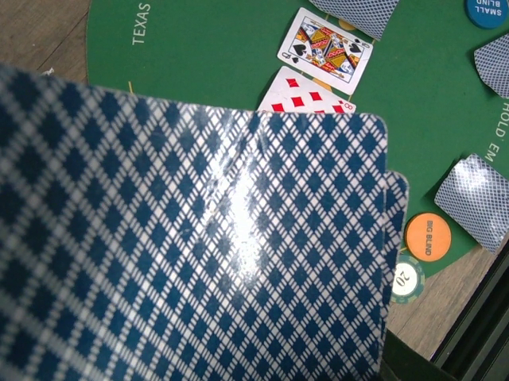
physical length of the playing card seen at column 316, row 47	8 centimetres
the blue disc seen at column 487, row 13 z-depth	33 centimetres
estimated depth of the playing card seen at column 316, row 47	31 centimetres
